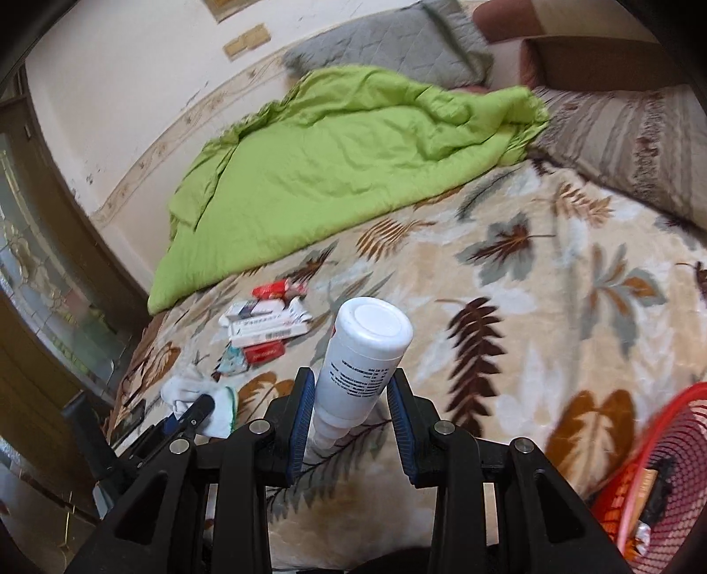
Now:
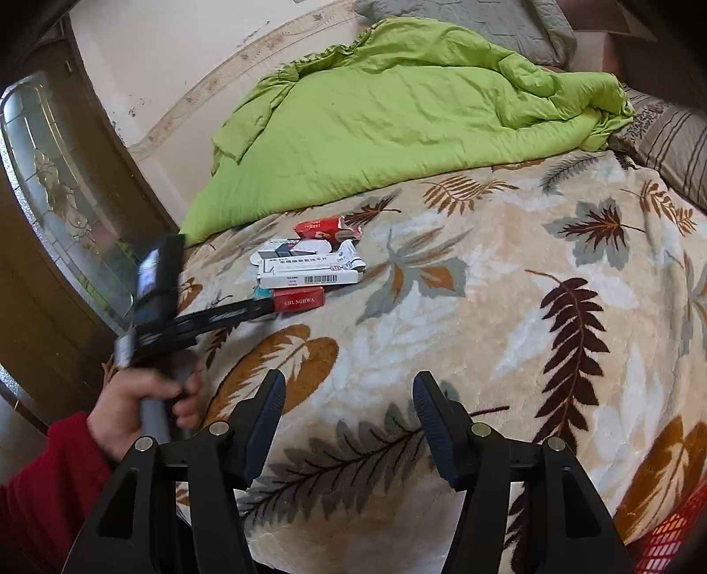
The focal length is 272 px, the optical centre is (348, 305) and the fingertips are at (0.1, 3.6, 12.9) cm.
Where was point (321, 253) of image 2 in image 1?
[276, 312]
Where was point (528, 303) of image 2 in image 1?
[436, 328]
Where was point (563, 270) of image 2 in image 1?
[468, 294]
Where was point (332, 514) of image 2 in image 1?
[312, 504]
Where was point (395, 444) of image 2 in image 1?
[347, 446]
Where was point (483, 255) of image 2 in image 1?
[401, 294]
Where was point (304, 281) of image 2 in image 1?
[266, 338]
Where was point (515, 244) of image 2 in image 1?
[429, 278]
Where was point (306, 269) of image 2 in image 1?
[266, 327]
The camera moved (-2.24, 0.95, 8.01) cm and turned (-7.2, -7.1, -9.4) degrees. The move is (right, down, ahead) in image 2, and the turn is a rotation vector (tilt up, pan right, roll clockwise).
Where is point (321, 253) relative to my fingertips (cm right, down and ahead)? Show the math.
Match in image 1: (276, 312)
Lens distortion: small
Corrected for the turn = (276, 312) rotated by (7.2, 7.1, 9.4) degrees = (313, 269)
Parallax in y = 269 - 253 = 16 px
Pixels from centre = 269 - 305 = -36 px
Depth = (focal length · move down - pixels from centre · move ahead) / parallax = (272 · 0.95 - (-36) · 8.01) / 16 = (258.4 - (-288.36)) / 16 = 546.76 / 16 = 34.2 cm
Right of the camera = (x - centre x) · depth / focal length = (321 - 348) · 34.2 / 272 = -3.4 cm
Down from the camera = (y - centre y) · depth / focal length = (253 - 305) · 34.2 / 272 = -6.5 cm
From the fingertips = (right, down, depth) - fingertips = (-3.4, -6.5, 34.2) - (0.1, 3.6, 12.9) = (-3.5, -10.1, 21.3) cm
Between the fingers? no
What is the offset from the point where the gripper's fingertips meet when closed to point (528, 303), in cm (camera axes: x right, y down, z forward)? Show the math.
Match in image 1: (436, 328)
Lens distortion: too large to triangulate
Estimated depth ≈ 19.1 cm
Right of the camera ≈ 15.0 cm
Down from the camera ≈ -0.2 cm
From the fingertips = (right, down, depth) - fingertips = (15.0, -0.2, 19.1) - (0.1, 3.6, 12.9) = (14.9, -3.8, 6.2) cm
Between the fingers? no
